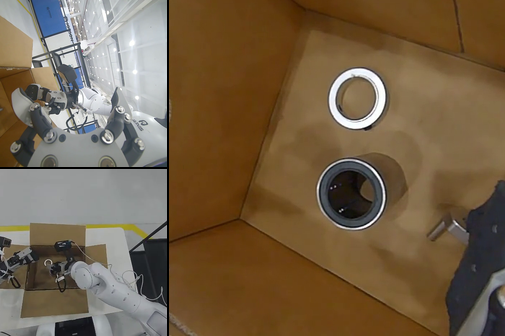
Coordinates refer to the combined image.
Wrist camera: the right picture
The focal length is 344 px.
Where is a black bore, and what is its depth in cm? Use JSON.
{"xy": [351, 194], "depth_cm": 27.2}
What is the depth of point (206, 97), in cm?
24.7
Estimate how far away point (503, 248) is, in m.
0.08
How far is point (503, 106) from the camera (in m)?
0.25
